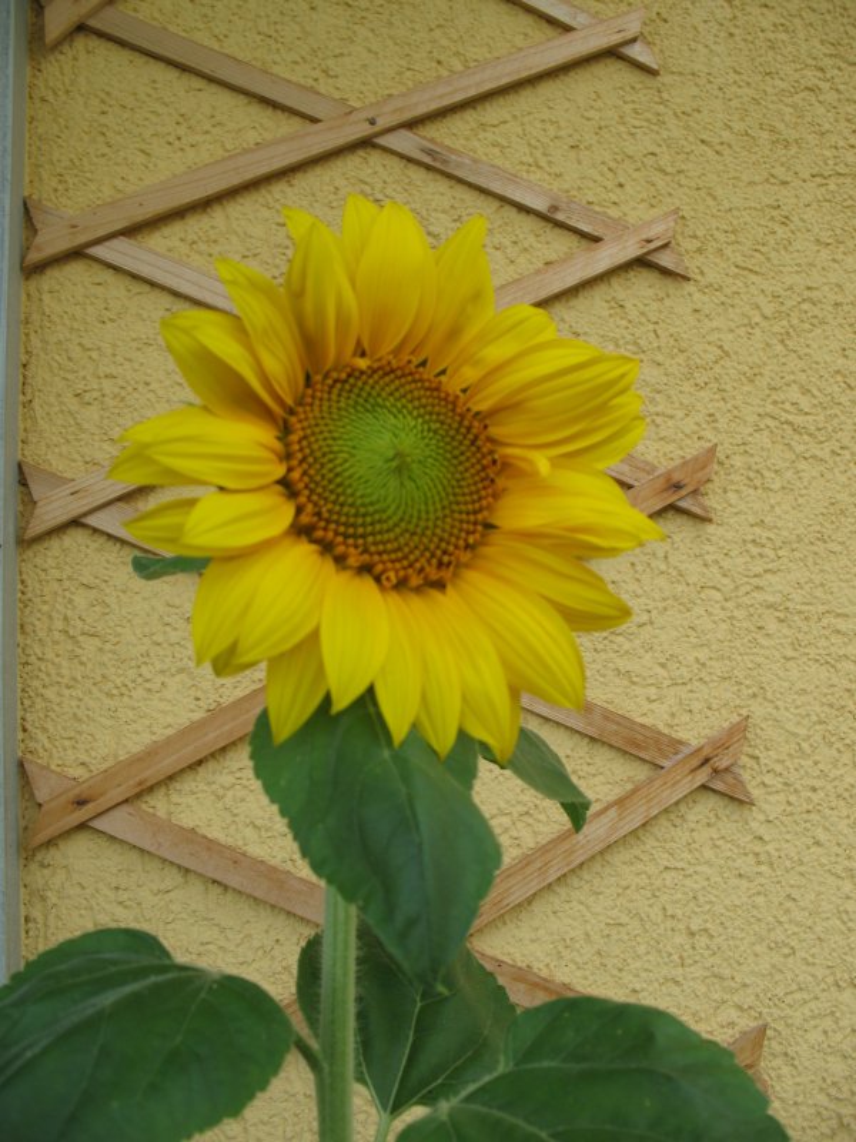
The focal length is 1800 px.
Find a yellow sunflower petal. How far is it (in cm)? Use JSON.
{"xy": [482, 681], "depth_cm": 76.9}
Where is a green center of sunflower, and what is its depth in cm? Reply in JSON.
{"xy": [390, 471], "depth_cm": 81.9}
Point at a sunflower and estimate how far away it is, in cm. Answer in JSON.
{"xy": [394, 483], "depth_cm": 82.1}
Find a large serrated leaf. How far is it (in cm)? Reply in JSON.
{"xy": [384, 830], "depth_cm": 71.0}
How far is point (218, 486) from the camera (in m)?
0.745
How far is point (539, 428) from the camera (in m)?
0.837
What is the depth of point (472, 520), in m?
0.828
